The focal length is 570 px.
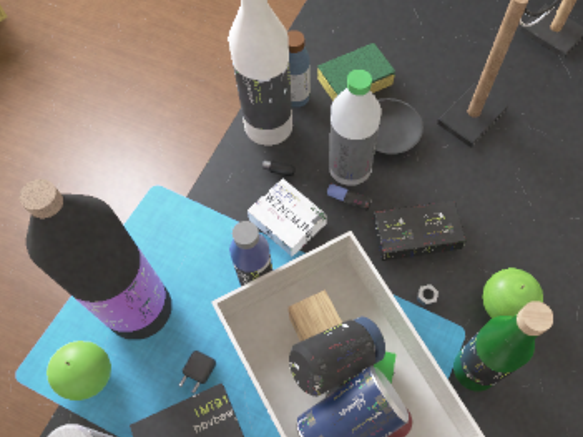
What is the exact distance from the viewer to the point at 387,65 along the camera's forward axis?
3.050 ft

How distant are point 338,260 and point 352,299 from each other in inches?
2.40

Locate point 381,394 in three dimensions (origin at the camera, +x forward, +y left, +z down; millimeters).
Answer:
(597, -96, 189)

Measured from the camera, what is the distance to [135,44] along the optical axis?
1.997 metres

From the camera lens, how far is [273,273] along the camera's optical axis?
28.51 inches

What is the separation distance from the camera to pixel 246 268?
2.296ft

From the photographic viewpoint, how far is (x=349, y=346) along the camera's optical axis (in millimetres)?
628

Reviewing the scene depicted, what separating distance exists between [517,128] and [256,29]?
45.7 cm

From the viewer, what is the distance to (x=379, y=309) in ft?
2.529

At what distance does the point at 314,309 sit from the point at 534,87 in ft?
1.814

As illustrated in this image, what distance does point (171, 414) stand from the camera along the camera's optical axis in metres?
0.705

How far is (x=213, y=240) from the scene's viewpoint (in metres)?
0.832

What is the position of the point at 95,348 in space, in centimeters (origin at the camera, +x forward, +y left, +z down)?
(71.5, 23.8, 15.9)

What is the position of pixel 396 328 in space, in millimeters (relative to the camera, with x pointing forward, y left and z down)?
(740, -138, 145)

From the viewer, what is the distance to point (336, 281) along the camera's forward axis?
31.19 inches
